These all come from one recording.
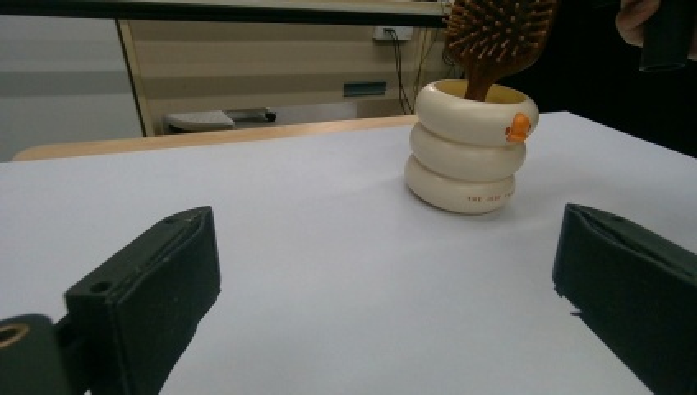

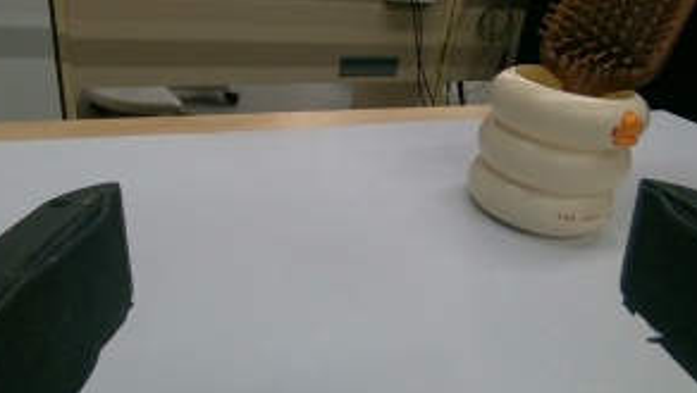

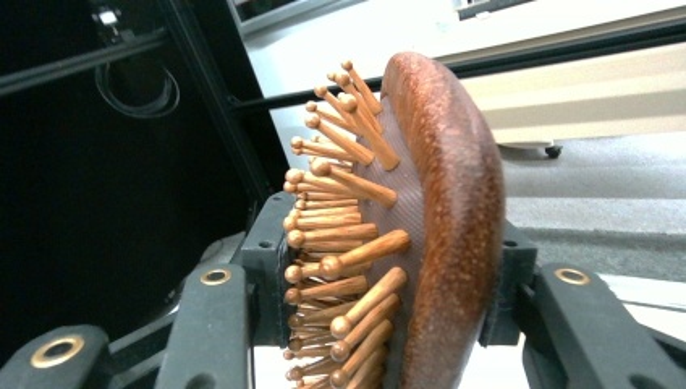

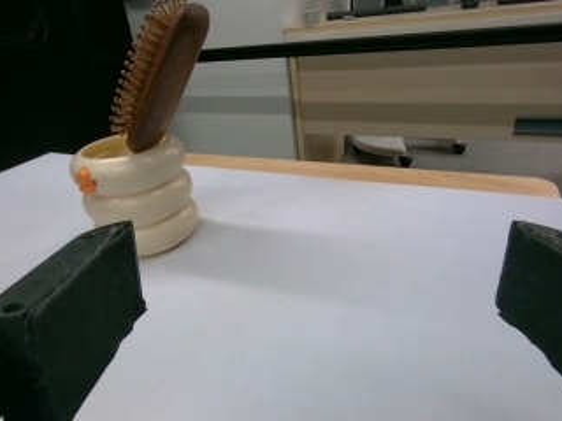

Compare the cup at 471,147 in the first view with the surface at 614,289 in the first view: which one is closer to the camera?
the surface at 614,289 in the first view
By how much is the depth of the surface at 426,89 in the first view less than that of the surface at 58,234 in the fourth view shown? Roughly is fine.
5in
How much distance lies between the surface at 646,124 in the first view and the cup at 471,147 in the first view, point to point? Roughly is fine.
33in
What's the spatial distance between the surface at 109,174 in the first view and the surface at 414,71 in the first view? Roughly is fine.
59in
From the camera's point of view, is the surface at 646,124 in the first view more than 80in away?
no
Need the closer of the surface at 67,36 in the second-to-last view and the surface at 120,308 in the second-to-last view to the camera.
the surface at 67,36 in the second-to-last view
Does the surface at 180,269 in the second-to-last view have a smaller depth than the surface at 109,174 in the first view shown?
no
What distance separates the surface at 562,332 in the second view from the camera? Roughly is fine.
11in
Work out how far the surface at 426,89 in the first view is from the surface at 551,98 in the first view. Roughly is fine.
42in
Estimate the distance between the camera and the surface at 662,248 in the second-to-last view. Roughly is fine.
43in
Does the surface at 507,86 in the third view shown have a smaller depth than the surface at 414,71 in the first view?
yes
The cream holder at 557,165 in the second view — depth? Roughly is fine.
13in
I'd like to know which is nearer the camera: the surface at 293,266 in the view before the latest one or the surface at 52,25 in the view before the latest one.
the surface at 293,266 in the view before the latest one
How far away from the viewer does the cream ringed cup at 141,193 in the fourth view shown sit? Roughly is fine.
13in
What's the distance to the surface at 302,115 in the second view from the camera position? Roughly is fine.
22in
